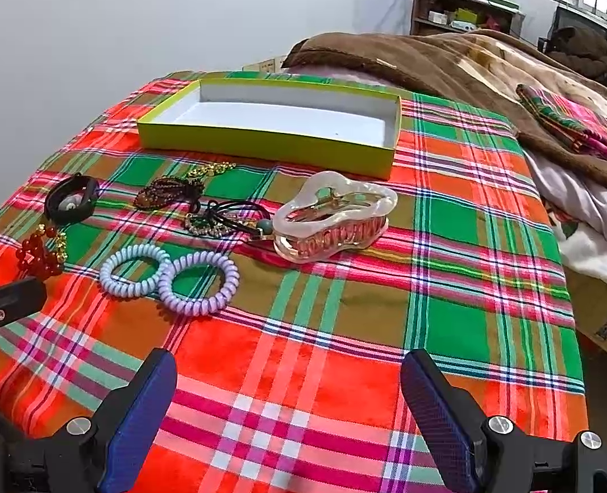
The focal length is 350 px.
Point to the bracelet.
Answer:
(41, 249)

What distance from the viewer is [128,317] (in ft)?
0.662

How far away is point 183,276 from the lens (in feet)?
0.754

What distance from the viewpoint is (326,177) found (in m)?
0.245

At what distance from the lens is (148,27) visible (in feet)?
2.783

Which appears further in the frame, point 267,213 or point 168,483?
point 267,213

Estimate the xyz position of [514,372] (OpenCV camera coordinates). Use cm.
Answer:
(13.2, 7.6, 17.7)

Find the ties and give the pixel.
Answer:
(169, 274)

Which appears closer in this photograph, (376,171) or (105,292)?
(105,292)

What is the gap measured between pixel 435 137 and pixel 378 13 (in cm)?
181.6

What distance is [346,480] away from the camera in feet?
0.456

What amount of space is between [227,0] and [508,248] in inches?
48.59

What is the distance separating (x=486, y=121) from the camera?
17.18 inches

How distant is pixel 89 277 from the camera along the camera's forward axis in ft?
0.732

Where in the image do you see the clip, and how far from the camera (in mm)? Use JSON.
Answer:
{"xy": [334, 217], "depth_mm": 227}

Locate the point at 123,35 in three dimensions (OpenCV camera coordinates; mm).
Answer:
(-524, -639, 800)

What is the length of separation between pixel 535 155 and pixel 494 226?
0.333m

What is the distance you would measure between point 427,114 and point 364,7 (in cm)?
160.4

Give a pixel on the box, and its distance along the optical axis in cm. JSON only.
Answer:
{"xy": [271, 132], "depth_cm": 30.9}

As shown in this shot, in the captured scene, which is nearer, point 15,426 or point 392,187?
point 15,426

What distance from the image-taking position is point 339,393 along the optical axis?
0.571ft
